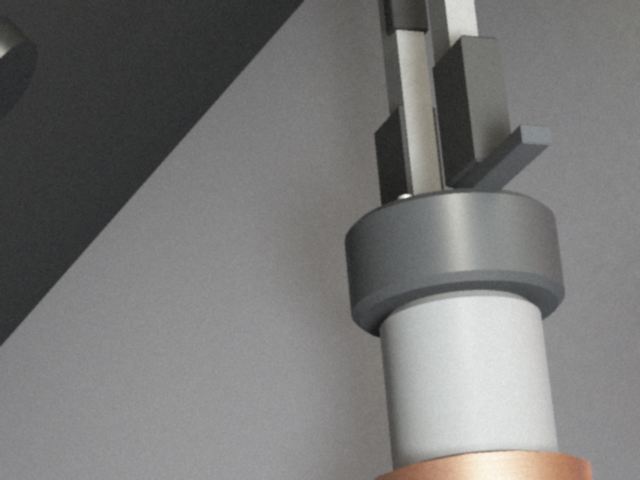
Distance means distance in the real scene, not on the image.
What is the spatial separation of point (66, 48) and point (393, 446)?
0.498 ft

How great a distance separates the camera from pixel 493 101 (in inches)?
23.12

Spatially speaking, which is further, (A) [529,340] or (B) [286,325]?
(B) [286,325]

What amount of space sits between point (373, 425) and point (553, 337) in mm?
71

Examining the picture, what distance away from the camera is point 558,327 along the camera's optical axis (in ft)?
2.194

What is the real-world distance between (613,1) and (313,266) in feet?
0.539

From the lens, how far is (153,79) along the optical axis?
2.098 feet

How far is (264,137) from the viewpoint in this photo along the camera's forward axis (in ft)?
2.298

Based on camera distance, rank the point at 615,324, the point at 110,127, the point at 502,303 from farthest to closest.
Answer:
the point at 615,324 → the point at 110,127 → the point at 502,303

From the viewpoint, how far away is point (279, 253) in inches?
26.66

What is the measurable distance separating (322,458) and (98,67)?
0.488ft

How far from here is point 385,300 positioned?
58.2 centimetres

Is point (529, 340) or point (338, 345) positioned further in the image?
point (338, 345)

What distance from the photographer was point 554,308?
60.3 cm

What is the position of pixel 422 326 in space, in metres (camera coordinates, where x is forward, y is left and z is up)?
(0.577, -0.030, -0.026)

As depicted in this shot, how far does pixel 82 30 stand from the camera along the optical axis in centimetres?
57.0

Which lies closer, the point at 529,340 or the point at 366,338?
the point at 529,340

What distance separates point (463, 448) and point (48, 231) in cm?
16.0

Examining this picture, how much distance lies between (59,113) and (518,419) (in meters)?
0.165

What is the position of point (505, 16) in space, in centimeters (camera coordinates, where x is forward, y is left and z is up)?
(73.3, -7.0, 8.4)

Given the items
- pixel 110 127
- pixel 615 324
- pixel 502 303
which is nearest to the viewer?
pixel 502 303

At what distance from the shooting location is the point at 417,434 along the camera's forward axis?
56.9 cm

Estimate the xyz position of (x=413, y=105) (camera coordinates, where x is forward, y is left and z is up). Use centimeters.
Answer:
(63.7, -3.1, 4.4)
